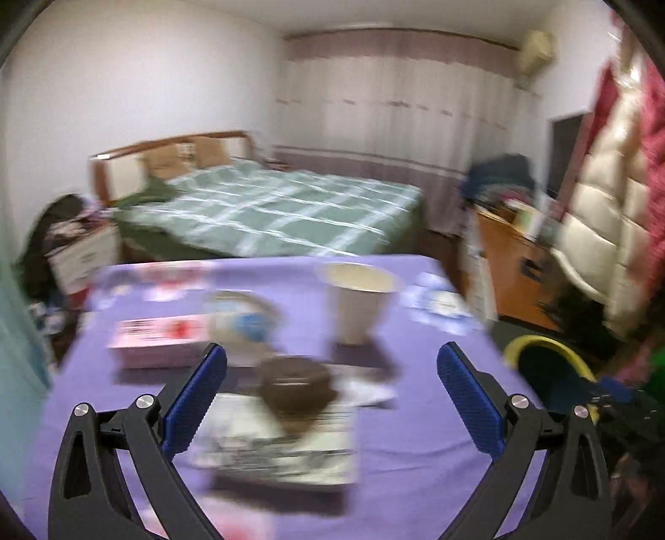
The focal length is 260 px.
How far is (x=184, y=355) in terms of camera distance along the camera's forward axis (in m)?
0.241

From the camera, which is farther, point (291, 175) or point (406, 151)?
point (406, 151)

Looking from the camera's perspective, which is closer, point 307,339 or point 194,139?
point 307,339

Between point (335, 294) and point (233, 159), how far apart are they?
2885mm

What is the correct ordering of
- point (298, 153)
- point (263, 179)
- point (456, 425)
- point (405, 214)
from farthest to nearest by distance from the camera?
point (298, 153) > point (263, 179) > point (405, 214) > point (456, 425)

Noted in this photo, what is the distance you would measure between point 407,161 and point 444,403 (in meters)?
2.985

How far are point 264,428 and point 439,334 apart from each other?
261mm

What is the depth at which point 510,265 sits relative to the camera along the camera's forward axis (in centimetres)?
97.2

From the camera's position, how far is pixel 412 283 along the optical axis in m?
0.422

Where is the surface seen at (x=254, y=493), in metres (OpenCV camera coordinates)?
(-0.062, 0.179, 0.144)

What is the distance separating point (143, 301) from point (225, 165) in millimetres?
2395

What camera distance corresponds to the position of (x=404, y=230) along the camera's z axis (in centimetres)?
143.7

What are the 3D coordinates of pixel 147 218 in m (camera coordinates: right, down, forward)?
(-1.091, -0.311, 1.234)

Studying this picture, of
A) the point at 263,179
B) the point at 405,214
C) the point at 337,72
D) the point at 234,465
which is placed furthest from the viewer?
the point at 337,72

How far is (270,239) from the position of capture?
3.138ft

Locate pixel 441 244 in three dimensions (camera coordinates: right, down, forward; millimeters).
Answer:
(1182, -282, 2656)

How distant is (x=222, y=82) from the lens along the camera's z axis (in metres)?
2.153

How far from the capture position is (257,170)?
2.509m

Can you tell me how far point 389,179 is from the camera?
114.50 inches

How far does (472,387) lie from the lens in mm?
76

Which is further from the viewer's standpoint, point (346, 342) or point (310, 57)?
point (310, 57)

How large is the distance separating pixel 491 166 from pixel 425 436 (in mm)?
2764

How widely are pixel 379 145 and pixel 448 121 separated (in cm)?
88.7
